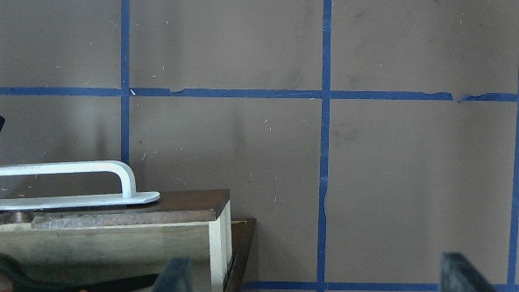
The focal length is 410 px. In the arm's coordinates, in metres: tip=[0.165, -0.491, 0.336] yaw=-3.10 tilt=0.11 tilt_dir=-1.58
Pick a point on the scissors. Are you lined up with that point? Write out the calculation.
Scissors: pixel (22, 288)
Going straight down, the gripper lands at: (293, 167)
Gap right in the picture ≈ -0.254 m
Gap up in the picture ≈ -0.093 m
Picture right, in the arm's axes = (cos(yaw), sin(yaw)) = (cos(-3.10), sin(-3.10)) = (-0.999, -0.042)
Picture up, in the arm's axes = (-sin(yaw), cos(yaw)) = (0.042, -0.999)
Move = gap right · picture right + gap up · picture up = -0.254 · (-0.999, -0.042) + (-0.093) · (0.042, -0.999) = (0.250, 0.104) m
Goal = tip + move = (0.165, -0.491) + (0.250, 0.104) = (0.415, -0.387) m
Distance to move = √(0.250² + 0.104²) = 0.271 m
Lined up (within 0.02 m)? 0.271 ≥ 0.02, so no
